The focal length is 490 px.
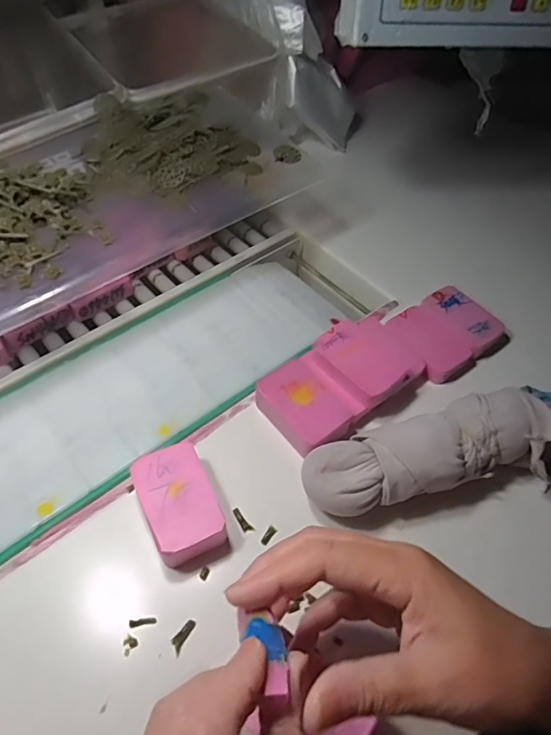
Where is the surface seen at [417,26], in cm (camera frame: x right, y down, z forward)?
(10.6, -25.4, 36.7)

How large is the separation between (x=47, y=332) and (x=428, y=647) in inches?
14.93

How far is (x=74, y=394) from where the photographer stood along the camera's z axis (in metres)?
0.394

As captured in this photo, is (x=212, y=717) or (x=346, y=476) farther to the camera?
(x=346, y=476)

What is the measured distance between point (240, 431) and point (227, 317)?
0.111m

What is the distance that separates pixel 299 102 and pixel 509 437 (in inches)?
18.61

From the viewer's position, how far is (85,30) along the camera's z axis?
57.8cm

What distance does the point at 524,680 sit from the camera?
0.663 ft

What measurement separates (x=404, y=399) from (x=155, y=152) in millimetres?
294

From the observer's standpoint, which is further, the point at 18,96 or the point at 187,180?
the point at 18,96

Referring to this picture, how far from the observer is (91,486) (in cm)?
35.2

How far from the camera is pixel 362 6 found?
0.355m

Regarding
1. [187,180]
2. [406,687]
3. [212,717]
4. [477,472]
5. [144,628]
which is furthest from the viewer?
[187,180]

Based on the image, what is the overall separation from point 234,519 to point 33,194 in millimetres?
282

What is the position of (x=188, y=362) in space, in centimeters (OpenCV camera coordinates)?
(-7.4, -0.4, 41.7)

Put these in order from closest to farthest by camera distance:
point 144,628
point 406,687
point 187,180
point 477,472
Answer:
point 406,687, point 144,628, point 477,472, point 187,180

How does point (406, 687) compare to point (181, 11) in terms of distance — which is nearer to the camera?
point (406, 687)

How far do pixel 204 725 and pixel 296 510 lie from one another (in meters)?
0.196

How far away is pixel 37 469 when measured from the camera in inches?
13.95

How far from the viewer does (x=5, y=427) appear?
37.0cm

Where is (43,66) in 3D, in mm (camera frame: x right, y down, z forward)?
(-267, -347, 566)

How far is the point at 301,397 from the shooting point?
38.2 cm

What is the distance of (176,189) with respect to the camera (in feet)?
1.325
